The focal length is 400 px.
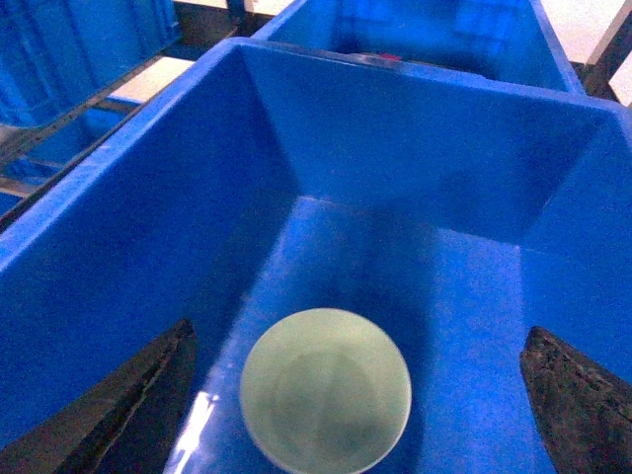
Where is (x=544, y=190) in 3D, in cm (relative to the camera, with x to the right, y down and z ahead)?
(21.1, -5.4, 38.1)

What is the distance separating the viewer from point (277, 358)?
1.030ft

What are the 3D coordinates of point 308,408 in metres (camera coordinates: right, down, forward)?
(-0.013, 0.126, 0.308)

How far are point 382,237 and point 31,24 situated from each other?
518mm

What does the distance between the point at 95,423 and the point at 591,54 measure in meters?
0.836

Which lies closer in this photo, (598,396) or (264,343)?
(598,396)

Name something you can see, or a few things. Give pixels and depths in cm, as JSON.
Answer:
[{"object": "green bowl", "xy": [325, 403], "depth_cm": 31.3}]

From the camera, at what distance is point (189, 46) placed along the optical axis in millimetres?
796

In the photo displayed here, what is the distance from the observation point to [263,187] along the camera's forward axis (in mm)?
475

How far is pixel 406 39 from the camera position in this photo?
69.8cm

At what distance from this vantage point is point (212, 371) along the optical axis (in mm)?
331

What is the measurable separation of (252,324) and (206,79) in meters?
0.215

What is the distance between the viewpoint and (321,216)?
457 millimetres

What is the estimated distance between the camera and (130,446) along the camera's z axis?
0.239 feet

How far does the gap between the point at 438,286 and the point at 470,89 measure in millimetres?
188

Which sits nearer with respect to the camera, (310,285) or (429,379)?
(429,379)

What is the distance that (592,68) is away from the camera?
0.645 metres
